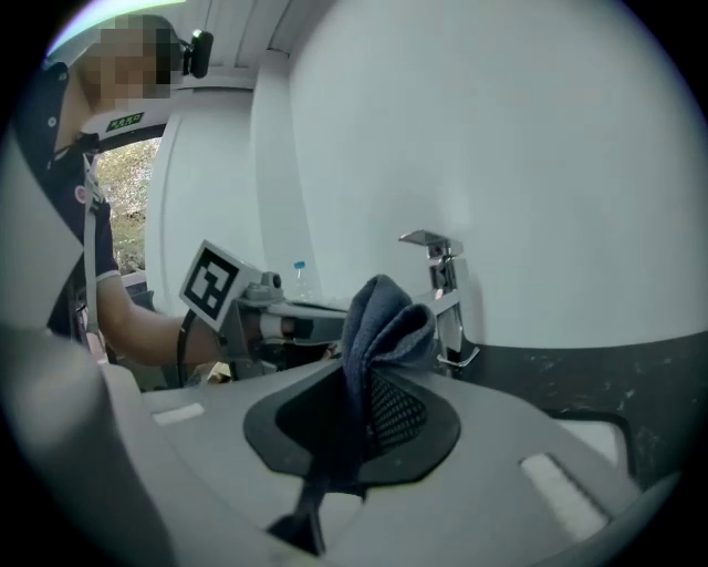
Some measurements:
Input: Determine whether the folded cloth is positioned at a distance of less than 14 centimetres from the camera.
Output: yep
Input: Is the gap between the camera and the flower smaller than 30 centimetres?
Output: not found
